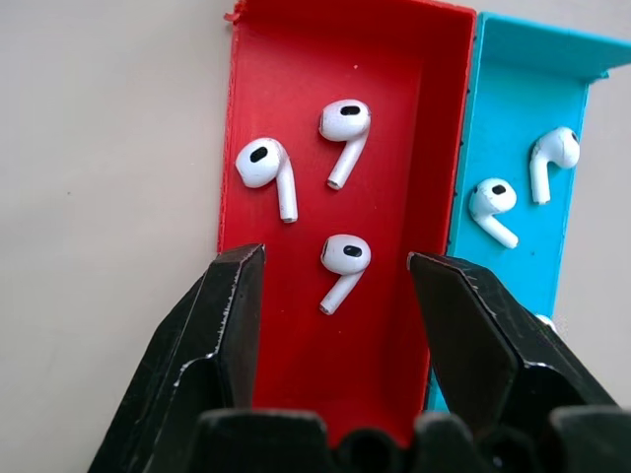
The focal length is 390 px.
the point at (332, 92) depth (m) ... 0.140
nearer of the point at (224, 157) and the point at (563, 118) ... point at (224, 157)
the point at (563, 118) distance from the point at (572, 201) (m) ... 0.035
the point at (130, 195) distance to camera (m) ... 0.132
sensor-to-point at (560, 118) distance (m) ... 0.160
